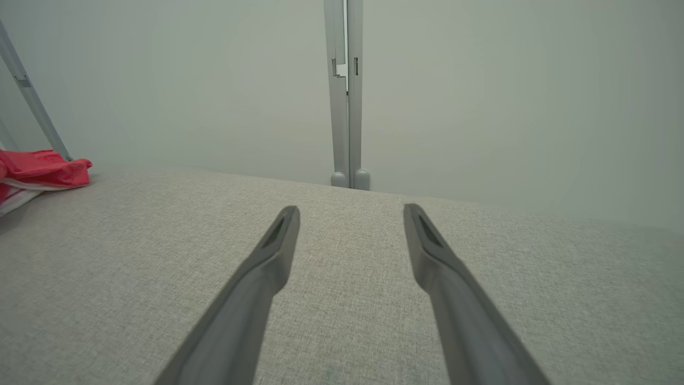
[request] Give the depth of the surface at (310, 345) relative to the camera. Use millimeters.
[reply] 162
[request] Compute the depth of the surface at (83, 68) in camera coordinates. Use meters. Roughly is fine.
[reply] 0.66
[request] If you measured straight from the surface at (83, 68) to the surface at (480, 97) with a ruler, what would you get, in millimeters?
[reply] 977
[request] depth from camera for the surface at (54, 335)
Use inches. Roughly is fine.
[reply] 7
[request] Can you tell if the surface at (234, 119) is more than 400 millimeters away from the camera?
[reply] yep
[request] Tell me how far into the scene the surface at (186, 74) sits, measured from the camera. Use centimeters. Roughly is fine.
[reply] 61
